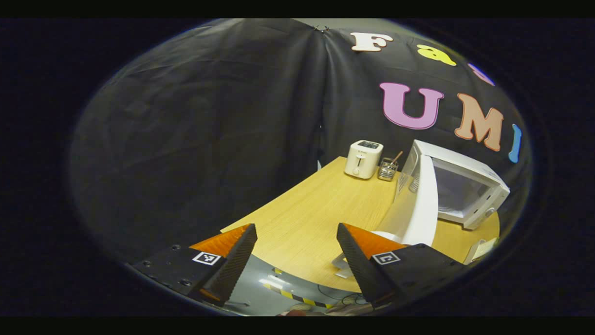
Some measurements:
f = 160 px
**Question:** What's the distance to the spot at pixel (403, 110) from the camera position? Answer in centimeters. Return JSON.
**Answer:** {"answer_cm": 58.2}

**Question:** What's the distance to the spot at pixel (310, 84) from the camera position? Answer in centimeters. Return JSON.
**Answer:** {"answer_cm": 70.7}

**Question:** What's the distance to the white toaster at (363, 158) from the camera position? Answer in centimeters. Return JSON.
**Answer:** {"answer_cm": 58.1}

